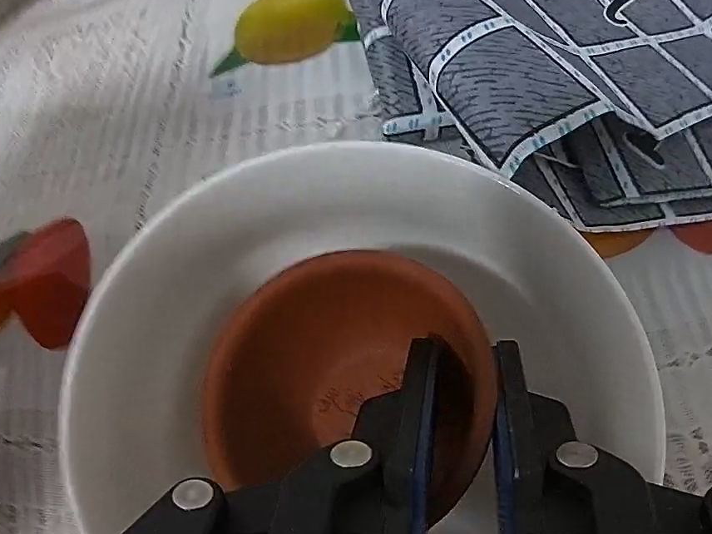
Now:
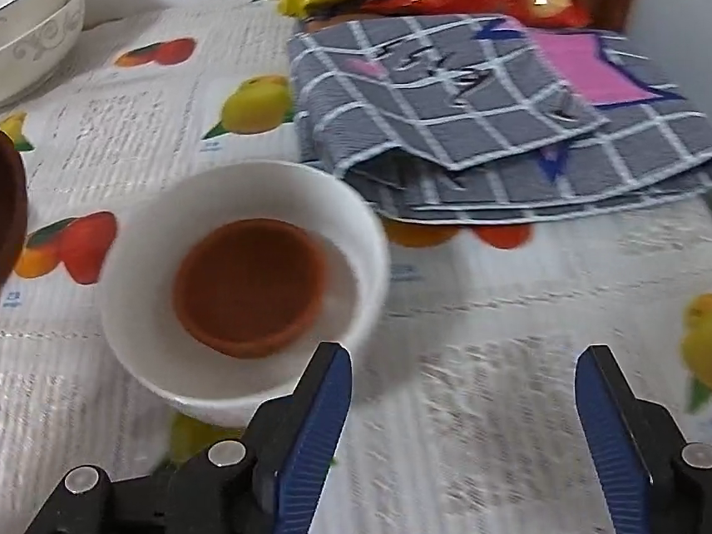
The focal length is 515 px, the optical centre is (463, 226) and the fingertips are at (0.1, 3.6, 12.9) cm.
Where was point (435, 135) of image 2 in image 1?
[609, 73]
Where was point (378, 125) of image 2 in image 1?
[559, 65]
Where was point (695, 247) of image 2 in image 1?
out of view
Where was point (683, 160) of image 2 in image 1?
out of view
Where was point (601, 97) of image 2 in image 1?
out of view
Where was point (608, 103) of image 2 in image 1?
out of view
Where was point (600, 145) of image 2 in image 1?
out of view
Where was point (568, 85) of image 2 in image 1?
out of view
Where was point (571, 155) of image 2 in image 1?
out of view
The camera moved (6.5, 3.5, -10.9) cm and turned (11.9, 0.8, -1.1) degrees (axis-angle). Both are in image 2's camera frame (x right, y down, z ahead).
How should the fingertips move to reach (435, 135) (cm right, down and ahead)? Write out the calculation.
Match in image 1: (609, 73)
Lens distortion: small
Corrected for the turn = (609, 73) rotated by (-11.9, -0.8, 1.1) degrees = (598, 187)
Shift in x = 598 − 435 = 163 px
Pixels from centre = 598 − 463 = 135 px
Depth = (focal length × move right − pixels from centre × move ahead) ÷ shift = (515 × 6.5 − 135 × (-10.9)) ÷ 163 = (3347.5 − (-1471.5)) ÷ 163 = 4819 ÷ 163 = 29.6 cm
Right of the camera = (x − centre x) × depth ÷ focal length = (435 − 463) × 29.6 ÷ 515 = -1.6 cm
Down from the camera = (y − centre y) × depth ÷ focal length = (135 − 226) × 29.6 ÷ 515 = -5.2 cm
From the fingertips = (right, down, depth) − fingertips = (-1.6, -5.2, 29.6) − (0.1, 3.6, 12.9) = (-1.7, -8.8, 16.7) cm
Between the fingers? no
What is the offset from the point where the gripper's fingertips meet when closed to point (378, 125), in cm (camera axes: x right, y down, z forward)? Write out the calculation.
Match in image 1: (559, 65)
Lens distortion: small
Corrected for the turn = (559, 65) rotated by (-11.9, -0.8, 1.1) degrees = (550, 179)
Shift in x = 550 − 378 = 172 px
Pixels from centre = 550 − 463 = 87 px
Depth = (focal length × move right − pixels from centre × move ahead) ÷ shift = (515 × 6.5 − 87 × (-10.9)) ÷ 172 = (3347.5 − (-948.3)) ÷ 172 = 4295.8 ÷ 172 = 25.0 cm
Right of the camera ≈ -4.3 cm
Down from the camera ≈ -5.0 cm
From the fingertips = (right, down, depth) − fingertips = (-4.3, -5.0, 25.0) − (0.1, 3.6, 12.9) = (-4.4, -8.6, 12.1) cm
Between the fingers? no
